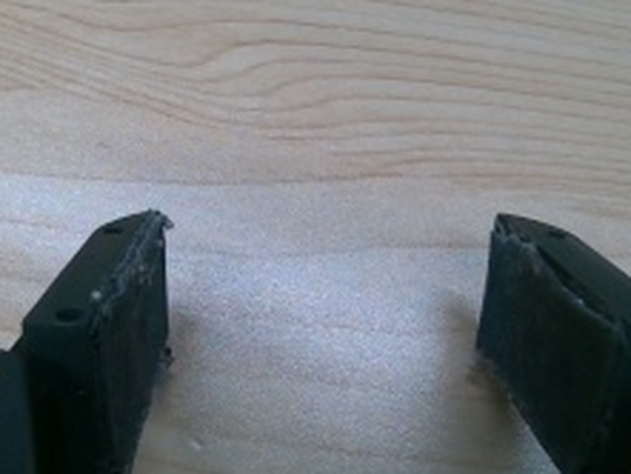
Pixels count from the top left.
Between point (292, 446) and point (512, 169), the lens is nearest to point (292, 446).
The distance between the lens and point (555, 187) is 12.7 cm.
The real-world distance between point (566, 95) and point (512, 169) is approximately 2.5 cm.
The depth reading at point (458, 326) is 11.0 cm.
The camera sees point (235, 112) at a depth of 13.1 cm.
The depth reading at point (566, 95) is 13.9 cm.
